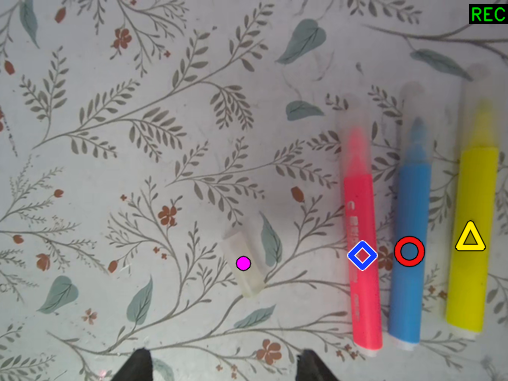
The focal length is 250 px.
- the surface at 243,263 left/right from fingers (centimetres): right by 1.3
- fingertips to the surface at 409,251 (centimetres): 11.9
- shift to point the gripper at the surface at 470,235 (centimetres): right by 13.5 and up by 1.9
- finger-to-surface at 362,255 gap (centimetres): 9.8
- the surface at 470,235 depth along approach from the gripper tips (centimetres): 5.6
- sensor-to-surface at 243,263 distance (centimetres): 15.6
